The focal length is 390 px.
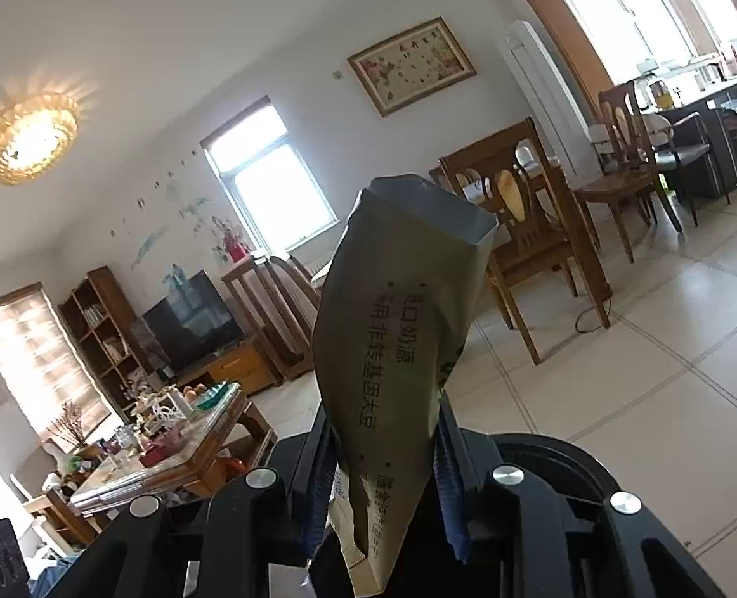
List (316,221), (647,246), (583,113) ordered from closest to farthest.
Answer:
(647,246)
(583,113)
(316,221)

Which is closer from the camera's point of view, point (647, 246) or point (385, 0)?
point (647, 246)

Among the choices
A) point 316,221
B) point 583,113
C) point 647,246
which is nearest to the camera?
point 647,246

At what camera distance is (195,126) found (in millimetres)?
3516

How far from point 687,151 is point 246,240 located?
12.424 feet

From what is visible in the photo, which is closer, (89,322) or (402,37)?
(402,37)

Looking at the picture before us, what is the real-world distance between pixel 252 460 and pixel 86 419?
9.807 ft

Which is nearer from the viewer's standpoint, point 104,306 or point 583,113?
point 583,113

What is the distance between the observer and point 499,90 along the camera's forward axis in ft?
10.310

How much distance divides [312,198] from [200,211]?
3.971 feet

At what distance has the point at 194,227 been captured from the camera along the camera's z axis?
3794 mm

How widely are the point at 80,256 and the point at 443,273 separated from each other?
5.446 meters

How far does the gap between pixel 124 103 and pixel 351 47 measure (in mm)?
2160

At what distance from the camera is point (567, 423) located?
4.158 ft

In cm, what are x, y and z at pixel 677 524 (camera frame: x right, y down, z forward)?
(78.8, 57.9, 63.8)

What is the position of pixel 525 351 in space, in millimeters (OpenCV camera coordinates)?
(806, 267, 1889)

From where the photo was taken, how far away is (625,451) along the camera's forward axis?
0.976m

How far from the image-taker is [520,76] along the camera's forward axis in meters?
2.802

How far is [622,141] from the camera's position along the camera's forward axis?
206.0 centimetres

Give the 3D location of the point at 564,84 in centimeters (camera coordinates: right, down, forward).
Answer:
(163.0, -184.4, 265.1)

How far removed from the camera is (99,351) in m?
4.017

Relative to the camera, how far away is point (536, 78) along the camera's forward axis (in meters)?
2.724

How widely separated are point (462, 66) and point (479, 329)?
2.486 m
